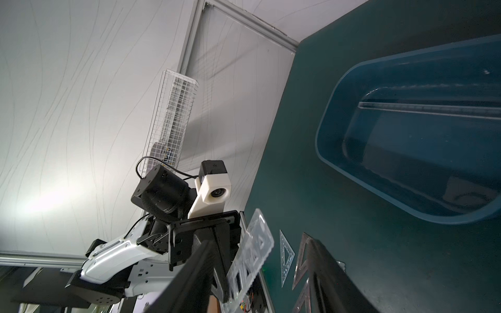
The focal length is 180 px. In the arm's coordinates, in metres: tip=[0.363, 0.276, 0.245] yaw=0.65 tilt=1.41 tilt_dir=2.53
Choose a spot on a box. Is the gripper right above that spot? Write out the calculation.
Box: pixel (338, 108)
Where the gripper would land: (463, 291)
Gap right in the image ≈ 0.000 m
Gap up in the image ≈ 0.260 m
Image right, in the arm's axes = (cos(yaw), sin(yaw)) = (cos(0.65), sin(0.65)) = (0.796, 0.605)
Image up, in the arm's axes = (-sin(yaw), cos(yaw)) = (-0.605, 0.796)
Move = gap right × image right + gap up × image up = 0.000 × (0.796, 0.605) + 0.260 × (-0.605, 0.796) = (-0.157, 0.207) m
Goal = tip + move = (0.363, 0.276) + (-0.157, 0.207) = (0.206, 0.483) m
Length of the move = √((-0.157)² + 0.207²) = 0.260 m
Lined up (within 0.02 m)? 0.260 ≥ 0.02, so no
